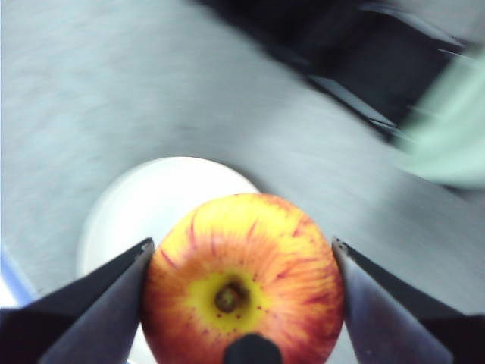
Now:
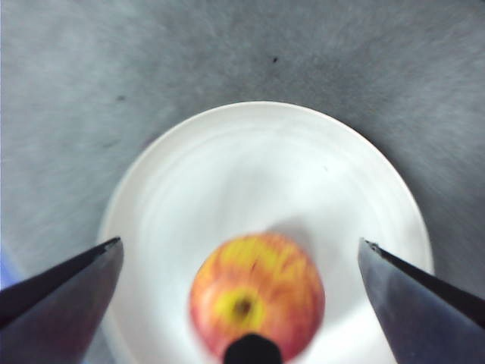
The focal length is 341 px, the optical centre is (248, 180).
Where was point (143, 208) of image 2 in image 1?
[107, 230]
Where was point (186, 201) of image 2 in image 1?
[136, 223]
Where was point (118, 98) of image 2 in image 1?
[91, 159]
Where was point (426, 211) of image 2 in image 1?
hidden
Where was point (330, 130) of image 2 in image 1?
[218, 171]
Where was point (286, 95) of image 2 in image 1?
[198, 151]
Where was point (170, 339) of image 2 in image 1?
hidden
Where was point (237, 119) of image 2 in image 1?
[164, 168]
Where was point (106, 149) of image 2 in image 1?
[83, 193]
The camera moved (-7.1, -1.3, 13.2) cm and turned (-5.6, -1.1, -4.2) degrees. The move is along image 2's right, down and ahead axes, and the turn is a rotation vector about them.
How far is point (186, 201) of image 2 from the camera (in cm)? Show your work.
In image 1: (136, 223)
Lens distortion: small
With the camera's turn undone = (136, 223) rotated by (5.6, 1.1, 4.2) degrees = (142, 181)
Disparity in x = 142 - 186 = -44 px
Pixels from centre = 142 - 248 = -106 px
Depth = (focal length · move right - pixels from centre · move ahead) / disparity = (341 · (-7.1) - (-106) · 13.2) / (-44) = (-2421.1 - (-1399.2)) / (-44) = -1021.9 / (-44) = 23.2 cm
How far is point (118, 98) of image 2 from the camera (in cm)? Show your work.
In image 1: (91, 159)
Lens distortion: small
With the camera's turn undone = (91, 159) rotated by (5.6, 1.1, 4.2) degrees = (100, 114)
Disparity in x = 100 - 118 = -18 px
Pixels from centre = 100 - 248 = -148 px
Depth = (focal length · move right - pixels from centre · move ahead) / disparity = (341 · (-7.1) - (-148) · 13.2) / (-18) = (-2421.1 - (-1953.6)) / (-18) = -467.5 / (-18) = 26.0 cm
